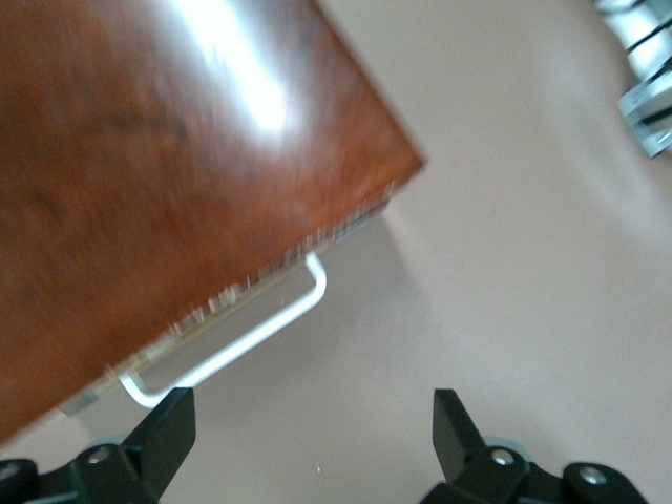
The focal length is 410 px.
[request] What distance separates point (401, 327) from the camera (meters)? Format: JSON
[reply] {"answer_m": 0.461}
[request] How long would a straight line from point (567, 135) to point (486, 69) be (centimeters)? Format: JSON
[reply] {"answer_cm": 12.3}
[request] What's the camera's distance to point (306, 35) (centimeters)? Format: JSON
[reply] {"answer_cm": 24.8}
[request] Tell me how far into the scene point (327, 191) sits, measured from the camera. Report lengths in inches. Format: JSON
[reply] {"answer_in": 9.7}
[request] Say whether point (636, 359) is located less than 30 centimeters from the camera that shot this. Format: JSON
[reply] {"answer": false}
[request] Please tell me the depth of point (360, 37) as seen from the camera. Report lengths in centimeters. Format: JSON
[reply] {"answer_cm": 46.5}
